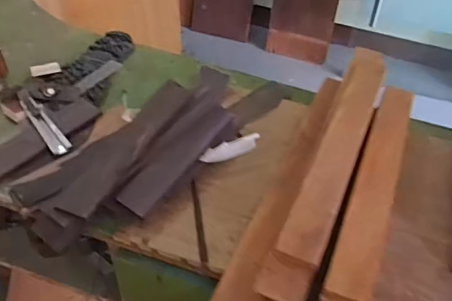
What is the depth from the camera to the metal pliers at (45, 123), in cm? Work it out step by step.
Opposite edges: (19, 92), (66, 155)
Real size across the view ≈ 13.0 cm
Size in pixels = √((66 - 19)² + (155 - 92)²) = 79 px
Focal length ≈ 460 px
Distance from the camera = focal length × real size / size in pixels = 460 × 13.0 / 79 = 75.7 cm
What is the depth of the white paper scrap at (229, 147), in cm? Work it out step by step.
Opposite edges: (199, 160), (258, 141)
Real size across the view ≈ 10.0 cm
Size in pixels = √((258 - 199)² + (160 - 141)²) = 62 px
Distance from the camera = focal length × real size / size in pixels = 460 × 10.0 / 62 = 74.2 cm
